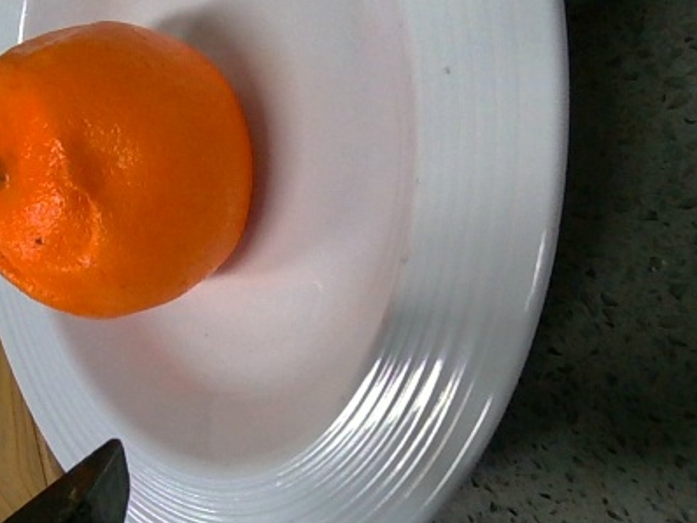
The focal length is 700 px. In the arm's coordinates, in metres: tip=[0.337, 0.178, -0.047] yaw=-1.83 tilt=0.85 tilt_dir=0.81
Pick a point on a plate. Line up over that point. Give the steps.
Plate: at (300, 408)
Going straight down, the gripper lands at: (488, 422)
Error right in the image ≈ -0.059 m
Error up in the image ≈ -0.013 m
Image right, in the arm's axes = (cos(yaw), sin(yaw)) = (cos(-1.83), sin(-1.83)) = (-0.256, -0.967)
Image up, in the arm's axes = (-sin(yaw), cos(yaw)) = (0.967, -0.256)
Move = error right * image right + error up * image up = -0.059 * (-0.256, -0.967) + (-0.013) * (0.967, -0.256) = (0.003, 0.060) m
Target = tip + move = (0.337, 0.178) + (0.003, 0.060) = (0.340, 0.238) m
Length of the move = sqrt(0.003^2 + 0.060^2) = 0.060 m
Lined up to begin with (within 0.02 m)? 0.060 >= 0.02, so no
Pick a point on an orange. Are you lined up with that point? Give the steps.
Orange: at (105, 128)
Going straight down, the gripper lands at: (488, 422)
Error right in the image ≈ -0.084 m
Error up in the image ≈ 0.050 m
Image right, in the arm's axes = (cos(yaw), sin(yaw)) = (cos(-1.83), sin(-1.83)) = (-0.256, -0.967)
Image up, in the arm's axes = (-sin(yaw), cos(yaw)) = (0.967, -0.256)
Move = error right * image right + error up * image up = -0.084 * (-0.256, -0.967) + 0.050 * (0.967, -0.256) = (0.070, 0.068) m
Target = tip + move = (0.337, 0.178) + (0.070, 0.068) = (0.407, 0.246) m
Length of the move = sqrt(0.070^2 + 0.068^2) = 0.098 m
Lined up (within 0.02 m)? 0.098 >= 0.02, so no
